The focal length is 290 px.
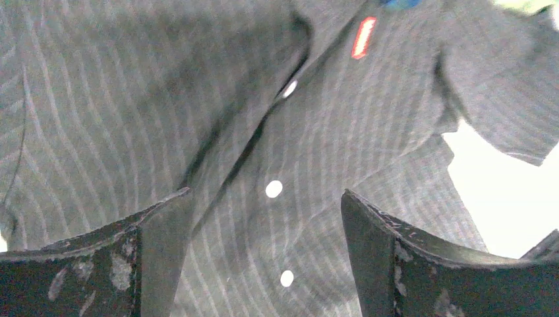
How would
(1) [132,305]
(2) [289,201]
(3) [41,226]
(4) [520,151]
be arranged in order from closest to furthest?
1. (1) [132,305]
2. (3) [41,226]
3. (2) [289,201]
4. (4) [520,151]

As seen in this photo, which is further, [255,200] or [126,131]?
[255,200]

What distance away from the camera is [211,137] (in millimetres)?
223

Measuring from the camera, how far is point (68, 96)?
18.8 centimetres

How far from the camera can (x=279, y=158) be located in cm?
24.0

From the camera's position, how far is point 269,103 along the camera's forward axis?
0.236 meters

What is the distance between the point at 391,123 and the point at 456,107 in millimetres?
102

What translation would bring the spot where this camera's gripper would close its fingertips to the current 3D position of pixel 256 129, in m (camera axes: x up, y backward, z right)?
(0.043, -0.086, -0.013)

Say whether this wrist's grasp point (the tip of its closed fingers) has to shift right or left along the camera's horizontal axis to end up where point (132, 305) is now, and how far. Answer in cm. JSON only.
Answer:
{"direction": "left", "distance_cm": 3.9}

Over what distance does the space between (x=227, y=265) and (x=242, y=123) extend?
0.382 feet

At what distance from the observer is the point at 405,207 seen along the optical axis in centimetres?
29.4

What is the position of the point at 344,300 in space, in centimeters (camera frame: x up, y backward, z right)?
(-13.6, -27.4, 6.4)

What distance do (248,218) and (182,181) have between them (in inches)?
2.41

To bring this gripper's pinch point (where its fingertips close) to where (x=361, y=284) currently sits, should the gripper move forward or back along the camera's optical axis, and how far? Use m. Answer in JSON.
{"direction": "back", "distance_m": 0.037}

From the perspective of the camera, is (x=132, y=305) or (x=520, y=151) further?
(x=520, y=151)

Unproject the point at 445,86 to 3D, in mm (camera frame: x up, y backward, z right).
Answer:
(78, -299, 176)

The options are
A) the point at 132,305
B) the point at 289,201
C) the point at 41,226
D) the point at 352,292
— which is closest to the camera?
the point at 132,305

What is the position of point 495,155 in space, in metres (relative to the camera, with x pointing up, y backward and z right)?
(0.006, -0.346, 0.266)

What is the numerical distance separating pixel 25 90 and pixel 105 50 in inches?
2.21

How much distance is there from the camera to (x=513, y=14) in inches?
12.23

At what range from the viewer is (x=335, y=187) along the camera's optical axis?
0.262 meters

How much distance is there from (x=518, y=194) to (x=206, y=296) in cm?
40.0

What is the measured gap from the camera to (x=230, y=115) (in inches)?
8.96

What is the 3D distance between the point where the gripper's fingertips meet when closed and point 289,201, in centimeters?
10.3

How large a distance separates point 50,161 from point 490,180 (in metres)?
0.440

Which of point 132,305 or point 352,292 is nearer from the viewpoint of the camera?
point 132,305

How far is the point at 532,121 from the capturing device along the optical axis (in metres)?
0.341
